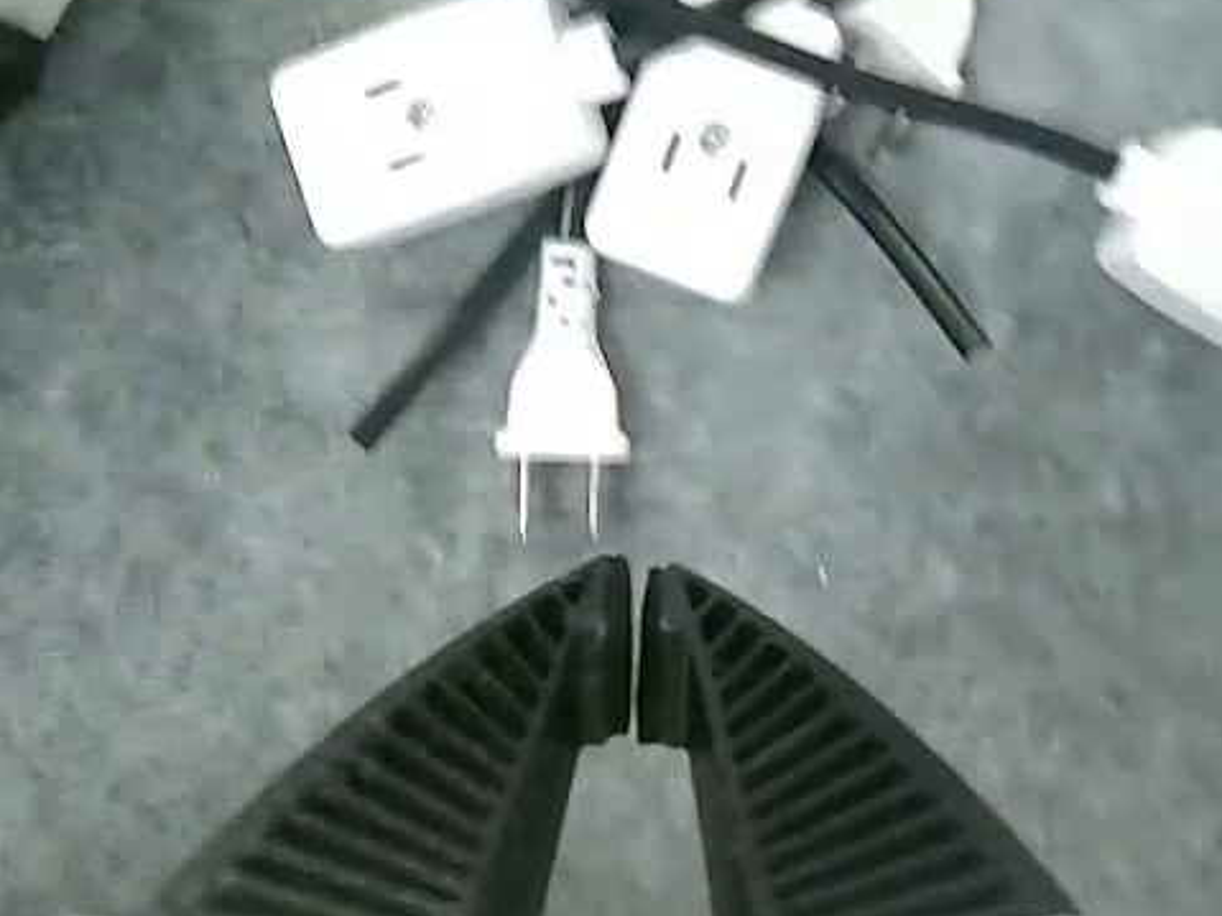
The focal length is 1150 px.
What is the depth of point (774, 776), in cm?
9.8
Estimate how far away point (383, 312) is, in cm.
21.3
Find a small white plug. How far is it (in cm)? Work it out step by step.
Location: (565, 422)
Opposite edges: (511, 391), (616, 387)
Size in pixels = √((616 − 511)² + (391 − 387)²) = 105 px
Actual size ≈ 1.9 cm
Depth = focal length × actual size / size in pixels = 1150 × 1.9 / 105 = 20.8 cm
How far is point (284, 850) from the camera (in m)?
0.085
